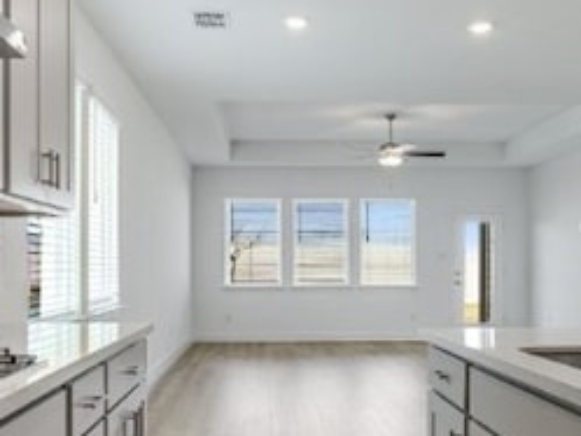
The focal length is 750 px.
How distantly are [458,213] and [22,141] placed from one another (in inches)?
380

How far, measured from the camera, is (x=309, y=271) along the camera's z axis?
37.3 feet

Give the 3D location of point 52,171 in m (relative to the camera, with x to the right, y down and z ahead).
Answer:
(-0.86, -0.16, 2.75)

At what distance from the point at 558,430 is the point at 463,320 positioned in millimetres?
10161

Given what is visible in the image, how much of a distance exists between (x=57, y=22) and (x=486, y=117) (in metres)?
7.13

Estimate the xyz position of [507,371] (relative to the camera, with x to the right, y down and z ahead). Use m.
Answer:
(0.53, 0.38, 1.82)

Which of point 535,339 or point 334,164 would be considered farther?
point 334,164

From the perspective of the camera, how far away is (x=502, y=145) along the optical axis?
36.3ft

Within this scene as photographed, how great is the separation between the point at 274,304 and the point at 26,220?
26.2ft

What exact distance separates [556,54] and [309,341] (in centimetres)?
658

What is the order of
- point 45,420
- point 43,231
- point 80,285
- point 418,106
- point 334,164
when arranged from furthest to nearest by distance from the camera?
point 334,164, point 418,106, point 80,285, point 43,231, point 45,420

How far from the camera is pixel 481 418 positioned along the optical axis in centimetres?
213

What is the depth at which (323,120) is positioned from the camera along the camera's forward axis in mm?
9127

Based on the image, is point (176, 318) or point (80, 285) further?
point (176, 318)

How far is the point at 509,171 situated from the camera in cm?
1160

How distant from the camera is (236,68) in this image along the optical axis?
591 centimetres

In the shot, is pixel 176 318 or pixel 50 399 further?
pixel 176 318

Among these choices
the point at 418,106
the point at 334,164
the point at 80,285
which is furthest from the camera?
the point at 334,164

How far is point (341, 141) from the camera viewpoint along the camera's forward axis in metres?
10.5

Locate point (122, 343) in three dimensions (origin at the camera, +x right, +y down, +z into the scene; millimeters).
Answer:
(-582, 441, 2589)

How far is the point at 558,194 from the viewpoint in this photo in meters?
10.5

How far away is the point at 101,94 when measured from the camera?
16.8ft

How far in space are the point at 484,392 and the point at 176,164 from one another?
7.62m
